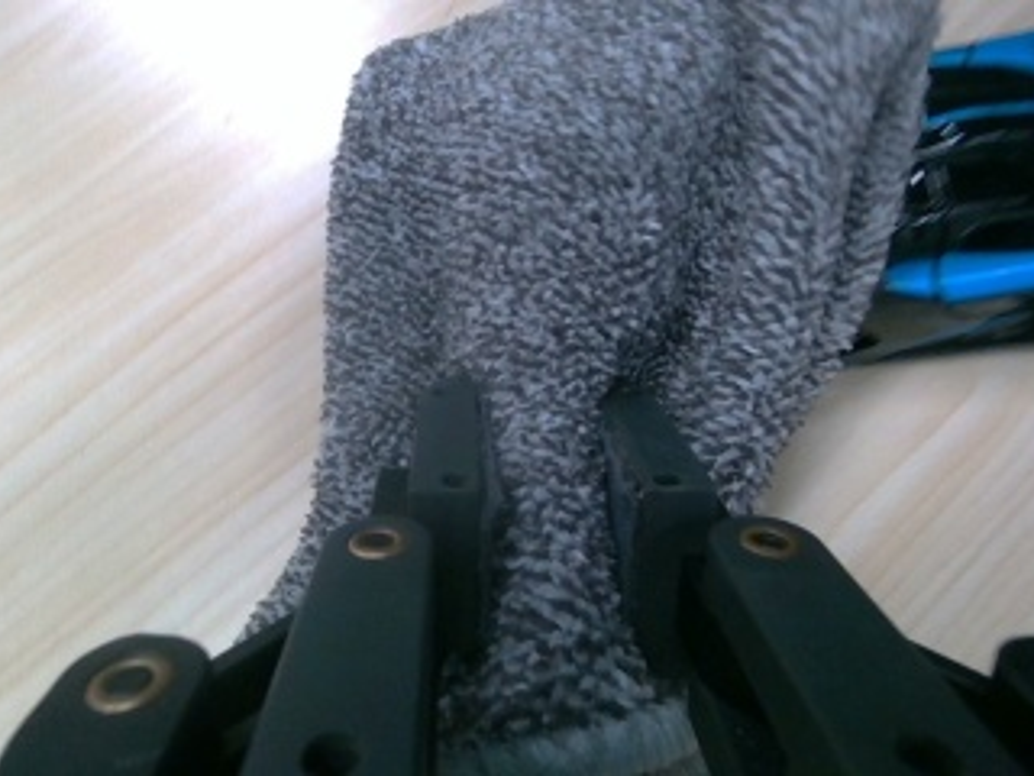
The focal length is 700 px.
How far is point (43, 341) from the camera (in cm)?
18.3
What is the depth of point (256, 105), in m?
0.209
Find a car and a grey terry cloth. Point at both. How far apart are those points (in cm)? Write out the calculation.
Car: at (1022, 195), depth ≈ 13.2 cm
Grey terry cloth: at (618, 211), depth ≈ 9.8 cm
Gap across the image ≈ 8.5 cm
Depth gap = 13.2 - 9.8 = 3.4 cm
Distance = sqrt(gap across the image^2 + depth gap^2) = sqrt(8.5^2 + 3.4^2) = 9.2 cm
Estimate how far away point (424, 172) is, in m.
0.115
